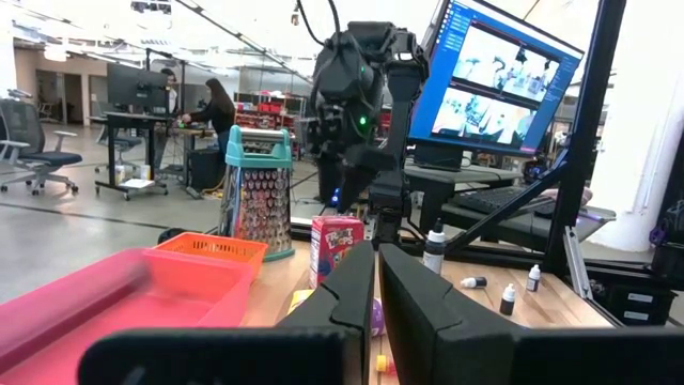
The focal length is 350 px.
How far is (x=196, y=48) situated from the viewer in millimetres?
4360

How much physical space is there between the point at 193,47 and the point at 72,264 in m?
3.302

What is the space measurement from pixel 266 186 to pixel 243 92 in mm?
4093

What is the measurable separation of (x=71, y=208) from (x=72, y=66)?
8.390 ft

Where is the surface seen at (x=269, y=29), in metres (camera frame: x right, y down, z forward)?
(-0.949, -2.105, 4.350)

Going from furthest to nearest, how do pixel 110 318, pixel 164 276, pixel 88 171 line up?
pixel 88 171 → pixel 164 276 → pixel 110 318

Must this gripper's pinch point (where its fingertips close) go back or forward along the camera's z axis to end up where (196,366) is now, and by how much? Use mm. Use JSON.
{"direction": "back", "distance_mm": 74}

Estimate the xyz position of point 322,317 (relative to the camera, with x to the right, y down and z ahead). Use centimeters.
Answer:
(-0.4, 2.1, 6.2)

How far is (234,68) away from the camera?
4.465 meters

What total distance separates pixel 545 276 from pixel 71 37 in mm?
5588

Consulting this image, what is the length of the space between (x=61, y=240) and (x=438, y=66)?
8.600ft

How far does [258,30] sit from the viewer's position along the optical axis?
4.350m

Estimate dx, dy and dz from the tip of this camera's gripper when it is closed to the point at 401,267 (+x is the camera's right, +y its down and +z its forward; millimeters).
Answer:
(4, -1, -24)

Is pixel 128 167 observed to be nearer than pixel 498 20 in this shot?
No

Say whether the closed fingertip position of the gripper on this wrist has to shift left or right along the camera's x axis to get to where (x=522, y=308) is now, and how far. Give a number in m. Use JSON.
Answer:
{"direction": "right", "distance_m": 0.236}

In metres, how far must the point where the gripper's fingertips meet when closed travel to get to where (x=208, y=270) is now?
0.397

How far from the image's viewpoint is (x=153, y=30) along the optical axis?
14.018 ft

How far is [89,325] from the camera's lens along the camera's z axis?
1.229 ft

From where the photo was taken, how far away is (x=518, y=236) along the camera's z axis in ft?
2.485

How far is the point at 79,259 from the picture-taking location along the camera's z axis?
2052 millimetres

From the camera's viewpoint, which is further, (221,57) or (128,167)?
(221,57)

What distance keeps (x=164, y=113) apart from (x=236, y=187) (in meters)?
3.387

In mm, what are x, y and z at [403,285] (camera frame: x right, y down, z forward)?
(13, 20, 78)

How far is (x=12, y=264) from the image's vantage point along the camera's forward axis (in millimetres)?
1924

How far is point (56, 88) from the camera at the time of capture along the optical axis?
4.322m

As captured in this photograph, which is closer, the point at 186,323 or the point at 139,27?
the point at 186,323

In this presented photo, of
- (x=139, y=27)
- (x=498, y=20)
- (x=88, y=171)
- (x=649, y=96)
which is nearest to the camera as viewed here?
(x=498, y=20)
